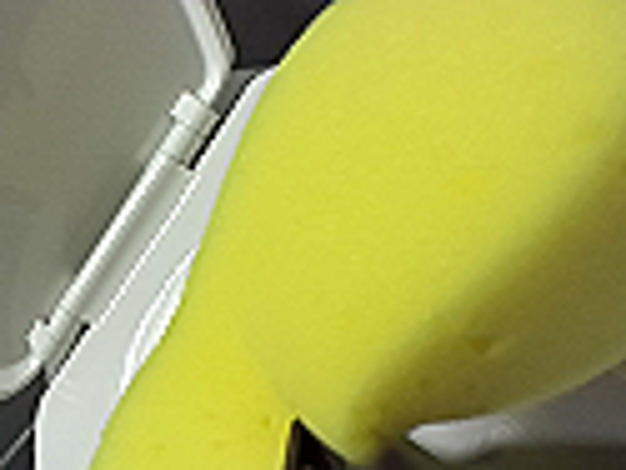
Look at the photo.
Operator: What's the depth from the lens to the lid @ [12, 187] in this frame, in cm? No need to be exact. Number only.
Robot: 25
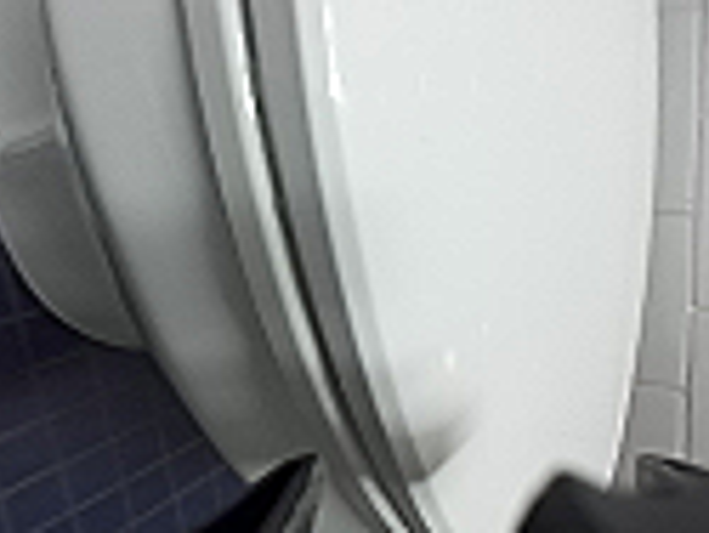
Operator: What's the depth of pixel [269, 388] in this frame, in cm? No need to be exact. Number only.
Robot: 17
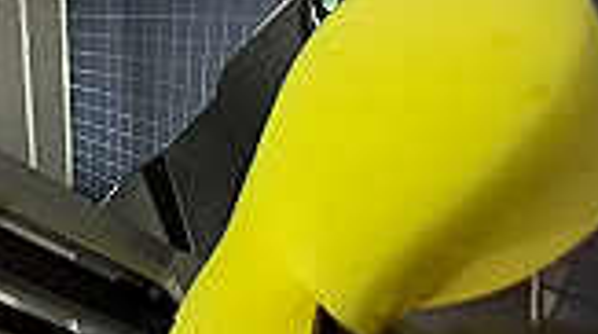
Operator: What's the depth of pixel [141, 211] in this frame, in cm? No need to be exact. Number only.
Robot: 48
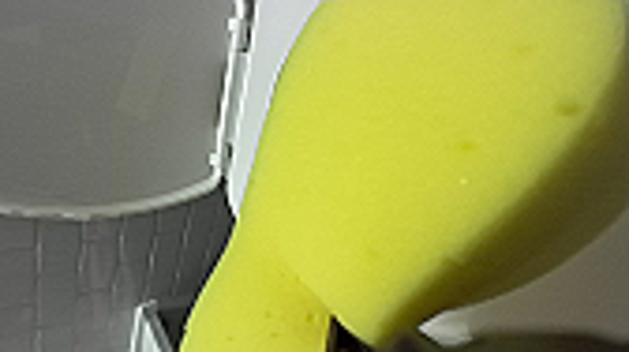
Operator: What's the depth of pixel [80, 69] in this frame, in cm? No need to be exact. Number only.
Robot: 39
